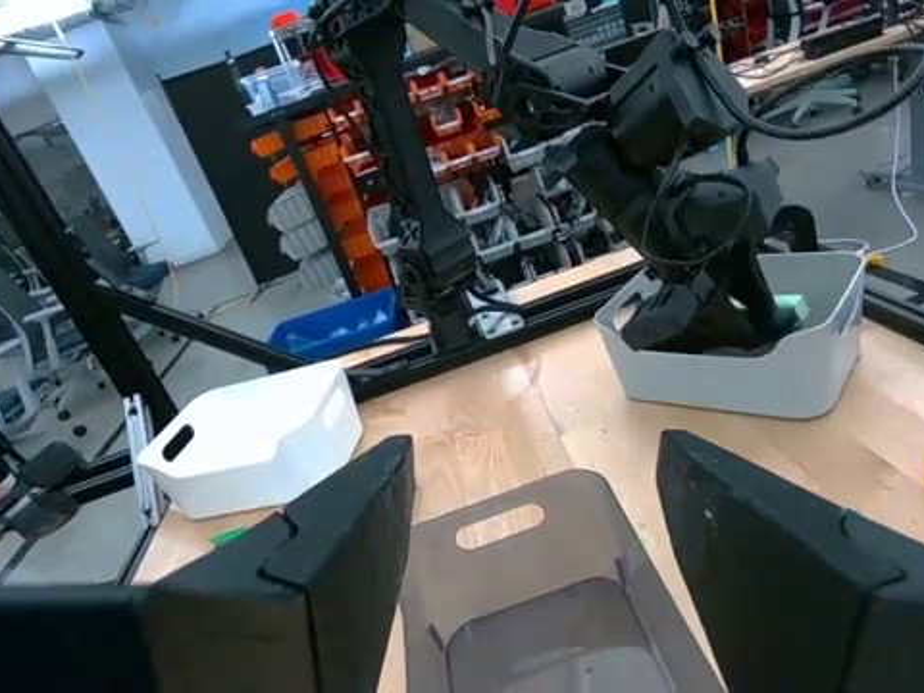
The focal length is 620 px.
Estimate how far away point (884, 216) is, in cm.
274.4
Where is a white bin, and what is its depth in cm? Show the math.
Location: (251, 472)
Endpoints: (149, 472), (358, 418)
Apparent span = sqrt((358 - 149)^2 + (472 - 418)^2) = 216 px
Real span: about 20.5 cm
Distance from the camera = focal length * real span / apparent span = 620 * 20.5 / 216 = 58.8 cm
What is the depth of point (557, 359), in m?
0.70
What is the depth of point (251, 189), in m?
4.25
